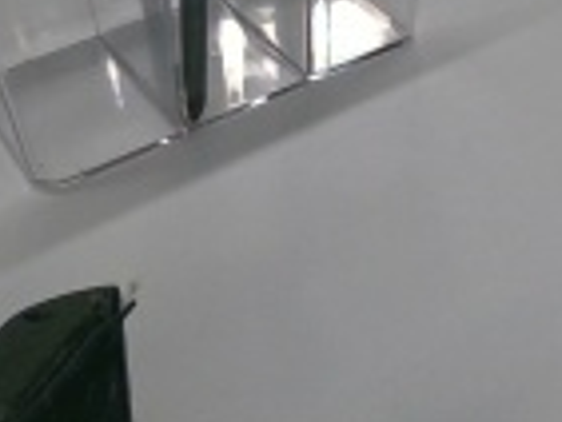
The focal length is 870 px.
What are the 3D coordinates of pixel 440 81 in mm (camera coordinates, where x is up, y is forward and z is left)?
(39, 262, -49)

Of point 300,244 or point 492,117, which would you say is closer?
point 300,244

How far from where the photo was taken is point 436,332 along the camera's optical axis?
197 millimetres

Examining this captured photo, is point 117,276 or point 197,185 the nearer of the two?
point 117,276

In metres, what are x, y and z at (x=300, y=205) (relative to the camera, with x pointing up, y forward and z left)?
(0.001, 0.227, -0.006)

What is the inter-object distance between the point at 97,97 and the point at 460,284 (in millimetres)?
101

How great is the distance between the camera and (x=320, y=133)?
247 millimetres

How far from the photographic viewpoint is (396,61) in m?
0.27

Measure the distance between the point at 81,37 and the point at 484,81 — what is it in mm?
120

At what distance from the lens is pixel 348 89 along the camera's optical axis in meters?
0.26

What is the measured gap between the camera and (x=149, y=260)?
0.708 feet

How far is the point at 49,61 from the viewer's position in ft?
0.69

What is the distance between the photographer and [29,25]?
0.20m

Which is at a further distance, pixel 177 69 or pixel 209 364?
pixel 177 69

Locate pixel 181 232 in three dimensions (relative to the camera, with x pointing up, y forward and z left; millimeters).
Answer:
(-6, 222, 25)

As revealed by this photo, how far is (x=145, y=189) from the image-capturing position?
234mm

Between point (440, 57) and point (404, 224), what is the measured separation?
0.07 meters

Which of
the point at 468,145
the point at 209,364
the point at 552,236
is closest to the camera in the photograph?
the point at 209,364

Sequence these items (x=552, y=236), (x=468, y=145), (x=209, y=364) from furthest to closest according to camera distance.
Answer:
(x=468, y=145) → (x=552, y=236) → (x=209, y=364)

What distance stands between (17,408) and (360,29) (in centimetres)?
20.4

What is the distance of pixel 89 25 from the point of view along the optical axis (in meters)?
0.21

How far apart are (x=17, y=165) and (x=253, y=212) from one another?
0.208 ft

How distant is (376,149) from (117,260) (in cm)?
7.7
